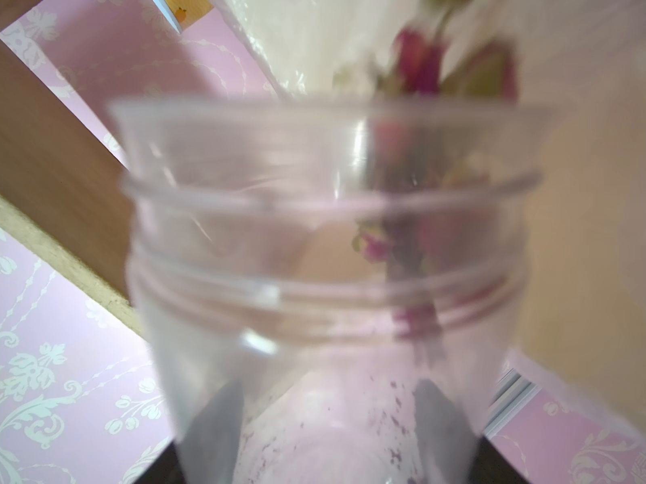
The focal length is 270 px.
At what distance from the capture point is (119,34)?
0.34m

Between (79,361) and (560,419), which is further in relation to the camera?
(560,419)

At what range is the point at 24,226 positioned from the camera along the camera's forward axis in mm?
162

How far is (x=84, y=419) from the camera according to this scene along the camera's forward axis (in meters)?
0.41

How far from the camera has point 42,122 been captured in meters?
0.24

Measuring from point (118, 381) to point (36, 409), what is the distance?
108 mm

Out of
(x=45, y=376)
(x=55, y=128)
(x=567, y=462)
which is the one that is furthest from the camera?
(x=567, y=462)

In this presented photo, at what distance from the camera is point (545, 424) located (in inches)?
19.12

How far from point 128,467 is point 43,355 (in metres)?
0.21

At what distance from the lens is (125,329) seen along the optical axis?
40.3cm

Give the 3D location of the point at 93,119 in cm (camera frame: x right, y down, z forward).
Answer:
(-29.0, -14.6, 35.0)

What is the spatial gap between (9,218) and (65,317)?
30.7cm

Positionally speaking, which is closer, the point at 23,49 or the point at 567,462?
the point at 23,49

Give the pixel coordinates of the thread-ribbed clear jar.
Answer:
(322, 252)

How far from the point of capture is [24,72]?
28.1cm

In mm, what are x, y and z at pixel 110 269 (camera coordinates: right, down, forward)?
(-147, 18, 193)

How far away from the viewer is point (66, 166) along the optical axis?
9.00 inches

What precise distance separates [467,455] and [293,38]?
0.14 metres
